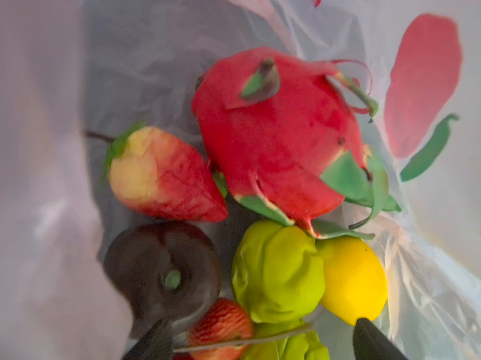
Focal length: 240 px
if the hand moves 5 inches straight ahead, does it still fall short of the round yellow toy lemon at 356,292
True or false?
False

Tell me the distance from the camera to the dragon fruit at 290,154. Give it in inches. Roughly is fine.
Approx. 5 inches

how far is the strawberry at 161,182 in front of gripper along the direction its pointing
Give it in inches. Roughly is fine.
Approx. 2 inches

Is my end effector aligned on the strawberry at 161,182 inside 2 inches? True or false?
False

The dragon fruit at 290,154, relative to the gripper: left side or right side?
Right

